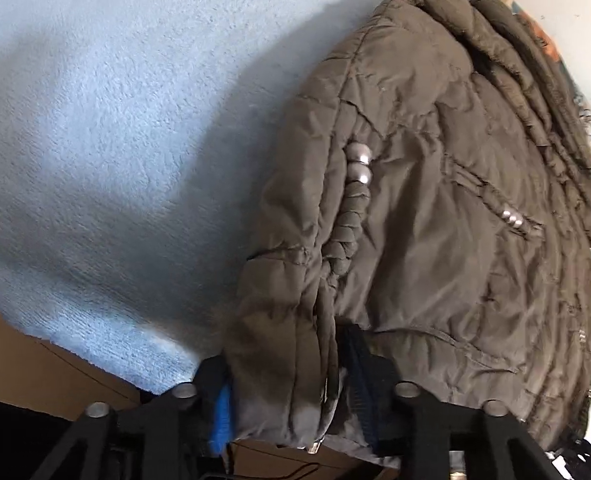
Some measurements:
Q1. The spot at 264,98: how much farther than the spot at 154,288, in centimeters? No need to be exact. Digits only.
A1. 3

Q2. How far does the light blue fleece blanket seen at 105,124 sit from the brown quilted jacket seen at 447,222, in centimeters? No need to be exact. Digits only.
A2. 16

Q3. Checking: how far is the brown quilted jacket seen at 447,222 from my camera right now, in centimeters? No need to be exact. Digits only.
A3. 13

Q4. What depth would a depth sensor at the camera report for the spot at 319,192, in centimeters? No need to be exact. Digits only.
A4. 11

